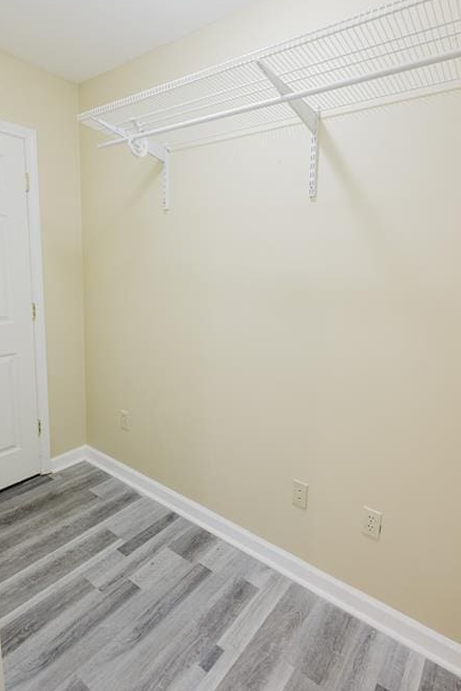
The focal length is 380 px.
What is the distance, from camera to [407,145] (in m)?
1.26

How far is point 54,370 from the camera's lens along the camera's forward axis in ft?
8.30

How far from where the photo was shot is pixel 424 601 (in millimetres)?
1456

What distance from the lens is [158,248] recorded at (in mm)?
2068

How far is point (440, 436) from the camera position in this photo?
135 centimetres

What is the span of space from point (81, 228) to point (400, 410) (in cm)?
223

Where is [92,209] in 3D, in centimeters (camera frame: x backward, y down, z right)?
(-242, -90, -90)

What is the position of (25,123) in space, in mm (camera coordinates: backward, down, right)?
(-2133, -1301, -1196)

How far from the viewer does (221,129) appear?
5.57 feet

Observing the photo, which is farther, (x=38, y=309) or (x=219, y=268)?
(x=38, y=309)

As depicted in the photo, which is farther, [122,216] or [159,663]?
[122,216]

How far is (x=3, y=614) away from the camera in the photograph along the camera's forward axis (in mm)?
1557

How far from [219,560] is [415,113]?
2039 mm

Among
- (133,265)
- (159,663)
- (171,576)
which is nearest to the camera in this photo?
(159,663)

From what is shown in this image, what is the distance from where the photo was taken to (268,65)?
1.33 metres

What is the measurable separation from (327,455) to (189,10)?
2.06 meters

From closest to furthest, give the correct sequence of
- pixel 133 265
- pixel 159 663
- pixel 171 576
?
1. pixel 159 663
2. pixel 171 576
3. pixel 133 265

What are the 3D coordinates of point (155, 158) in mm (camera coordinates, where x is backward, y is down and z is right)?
(-1967, -1009, -402)

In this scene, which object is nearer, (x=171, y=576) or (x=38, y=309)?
(x=171, y=576)

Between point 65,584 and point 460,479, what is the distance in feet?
5.46

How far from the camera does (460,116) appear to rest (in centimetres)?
116

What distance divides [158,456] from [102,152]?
1.91m

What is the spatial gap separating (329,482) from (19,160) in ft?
7.87
